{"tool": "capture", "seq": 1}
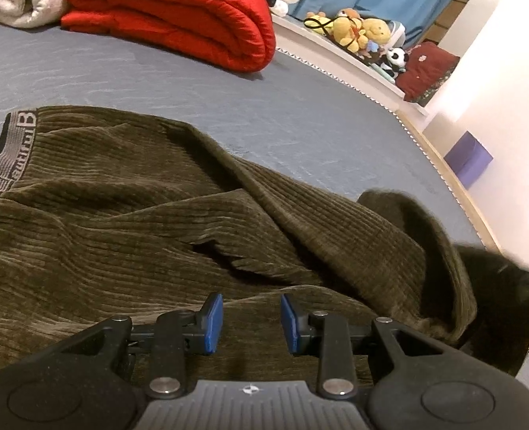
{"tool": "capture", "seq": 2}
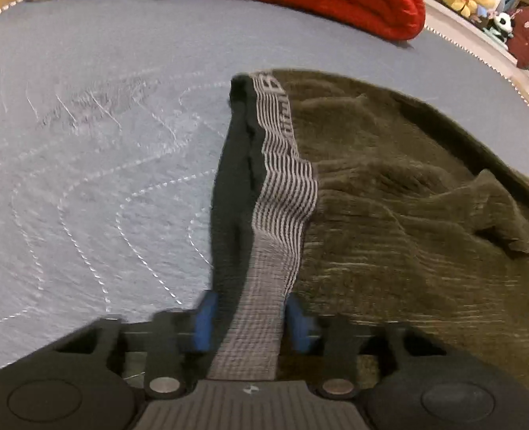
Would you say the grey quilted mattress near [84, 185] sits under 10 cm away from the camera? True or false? False
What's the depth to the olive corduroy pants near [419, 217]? Around 23.7 cm
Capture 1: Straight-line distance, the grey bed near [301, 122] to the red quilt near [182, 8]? Around 41.0 cm
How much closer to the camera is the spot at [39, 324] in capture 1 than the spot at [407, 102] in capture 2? 19.1 cm
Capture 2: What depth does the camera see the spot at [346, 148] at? Around 27.5 cm
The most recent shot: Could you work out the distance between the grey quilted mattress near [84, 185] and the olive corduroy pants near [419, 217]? Around 28.4 cm
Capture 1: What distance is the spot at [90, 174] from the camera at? Around 27.0 cm
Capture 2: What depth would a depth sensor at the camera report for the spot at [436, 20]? Around 91.8 cm
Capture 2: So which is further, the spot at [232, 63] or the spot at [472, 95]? The spot at [472, 95]
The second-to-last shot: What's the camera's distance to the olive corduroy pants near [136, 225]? Around 25.0 cm
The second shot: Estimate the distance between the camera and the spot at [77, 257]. Around 16.7 cm
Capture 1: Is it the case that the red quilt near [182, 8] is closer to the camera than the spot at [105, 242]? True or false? False
